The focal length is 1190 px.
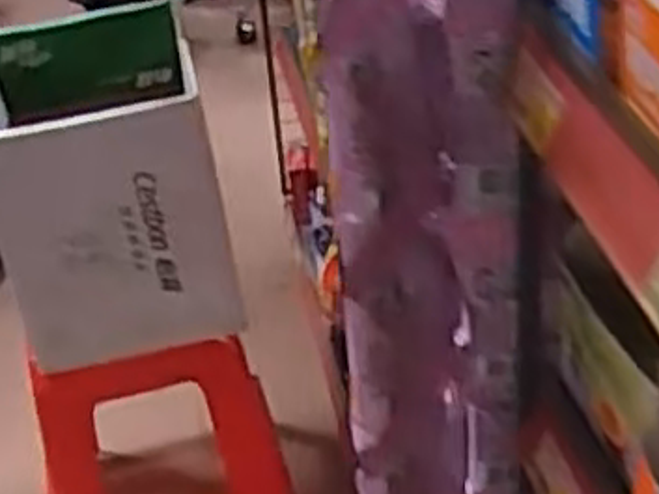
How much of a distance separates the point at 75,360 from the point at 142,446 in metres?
0.42

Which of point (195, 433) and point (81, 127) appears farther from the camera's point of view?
point (195, 433)

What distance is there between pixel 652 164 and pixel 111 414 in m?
1.47

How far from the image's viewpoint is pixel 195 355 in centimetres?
153.1

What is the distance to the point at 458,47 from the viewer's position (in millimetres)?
605

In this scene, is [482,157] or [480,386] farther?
[480,386]

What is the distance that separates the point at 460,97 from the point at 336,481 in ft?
3.99

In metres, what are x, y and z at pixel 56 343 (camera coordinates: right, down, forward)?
(-0.314, 0.112, 1.411)

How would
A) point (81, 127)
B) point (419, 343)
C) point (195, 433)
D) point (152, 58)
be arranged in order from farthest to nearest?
point (195, 433), point (152, 58), point (81, 127), point (419, 343)

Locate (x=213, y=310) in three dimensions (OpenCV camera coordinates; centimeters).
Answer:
(-13.4, 7.4, 140.8)

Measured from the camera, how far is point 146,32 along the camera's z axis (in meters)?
1.45

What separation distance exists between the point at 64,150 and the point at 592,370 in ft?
2.60

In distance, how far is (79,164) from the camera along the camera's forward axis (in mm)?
1302

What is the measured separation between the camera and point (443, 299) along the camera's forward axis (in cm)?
72.0

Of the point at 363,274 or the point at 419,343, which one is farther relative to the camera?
the point at 419,343

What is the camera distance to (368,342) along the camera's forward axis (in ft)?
2.15

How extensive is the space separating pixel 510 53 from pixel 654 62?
0.560 feet

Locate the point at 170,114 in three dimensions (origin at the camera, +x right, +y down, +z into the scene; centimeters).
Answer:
(-16.9, -14.2, 128.4)

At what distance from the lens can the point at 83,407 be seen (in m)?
1.82

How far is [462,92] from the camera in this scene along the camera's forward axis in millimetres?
630

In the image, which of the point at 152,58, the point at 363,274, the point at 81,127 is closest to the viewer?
the point at 363,274

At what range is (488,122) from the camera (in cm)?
61.9

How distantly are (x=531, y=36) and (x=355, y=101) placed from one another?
0.09 metres
